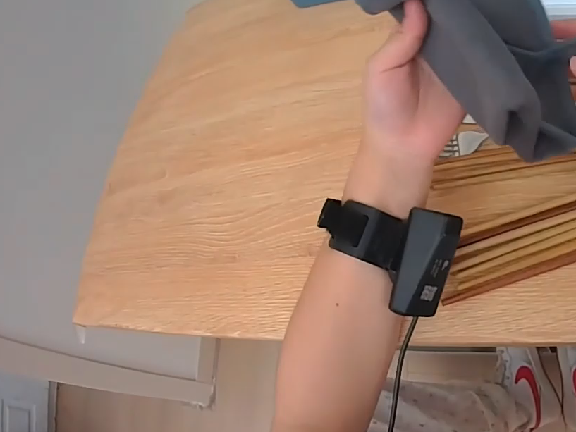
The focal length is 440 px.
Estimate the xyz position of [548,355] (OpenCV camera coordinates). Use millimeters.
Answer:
(490, 271, 690)

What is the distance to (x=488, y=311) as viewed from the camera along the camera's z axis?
0.903 ft

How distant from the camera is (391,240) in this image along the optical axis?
27.8 cm

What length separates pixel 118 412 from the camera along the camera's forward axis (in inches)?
67.26

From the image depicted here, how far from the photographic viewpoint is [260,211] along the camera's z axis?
443mm

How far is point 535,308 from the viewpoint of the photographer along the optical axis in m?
0.259

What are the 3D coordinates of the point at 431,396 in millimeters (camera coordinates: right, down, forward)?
(229, 306, 662)

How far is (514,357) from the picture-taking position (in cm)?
70.3

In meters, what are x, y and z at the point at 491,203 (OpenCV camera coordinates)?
(0.154, -0.012, 0.306)

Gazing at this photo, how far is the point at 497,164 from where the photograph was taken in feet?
1.046

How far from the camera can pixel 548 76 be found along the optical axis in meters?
0.239

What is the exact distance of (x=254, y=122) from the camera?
0.509 m
